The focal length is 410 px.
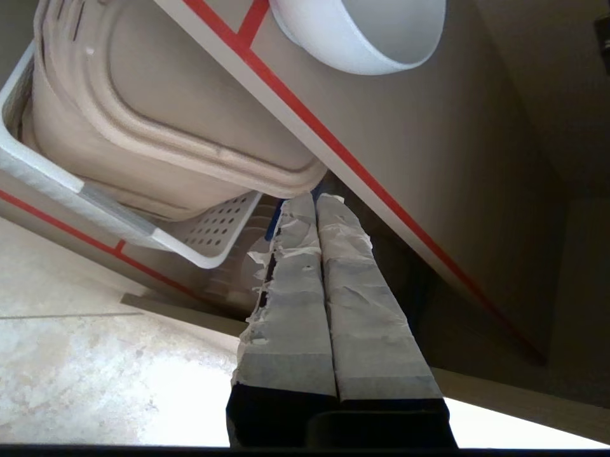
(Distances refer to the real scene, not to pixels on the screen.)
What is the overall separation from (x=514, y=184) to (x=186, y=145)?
385mm

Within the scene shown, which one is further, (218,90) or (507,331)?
(507,331)

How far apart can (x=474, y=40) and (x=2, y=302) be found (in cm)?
65.2

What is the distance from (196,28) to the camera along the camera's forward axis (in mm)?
205

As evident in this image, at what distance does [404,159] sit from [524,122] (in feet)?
0.954

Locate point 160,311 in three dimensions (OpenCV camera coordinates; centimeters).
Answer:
(-17.6, 10.1, 48.7)

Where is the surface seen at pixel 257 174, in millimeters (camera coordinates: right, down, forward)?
(-40, -44, 341)

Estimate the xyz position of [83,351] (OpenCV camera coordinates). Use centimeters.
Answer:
(-33.5, 18.7, 59.5)

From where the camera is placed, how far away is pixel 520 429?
20.6 centimetres

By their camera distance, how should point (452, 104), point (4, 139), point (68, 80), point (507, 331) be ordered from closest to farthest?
point (68, 80)
point (4, 139)
point (452, 104)
point (507, 331)

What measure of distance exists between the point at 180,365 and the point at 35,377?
0.228 meters

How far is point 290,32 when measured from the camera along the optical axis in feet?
0.718

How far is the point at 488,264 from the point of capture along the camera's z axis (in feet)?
1.433

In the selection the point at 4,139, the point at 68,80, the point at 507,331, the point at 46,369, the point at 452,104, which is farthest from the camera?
the point at 46,369

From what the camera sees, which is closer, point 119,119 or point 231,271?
point 119,119

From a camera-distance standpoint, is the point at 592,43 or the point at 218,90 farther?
the point at 592,43

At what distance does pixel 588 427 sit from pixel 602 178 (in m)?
0.519

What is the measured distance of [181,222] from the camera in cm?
56.2

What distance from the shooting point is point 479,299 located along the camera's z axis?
420 millimetres

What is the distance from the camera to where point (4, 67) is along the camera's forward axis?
466mm

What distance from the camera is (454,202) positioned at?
38.7cm

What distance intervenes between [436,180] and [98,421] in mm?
601

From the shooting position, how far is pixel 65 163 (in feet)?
1.211
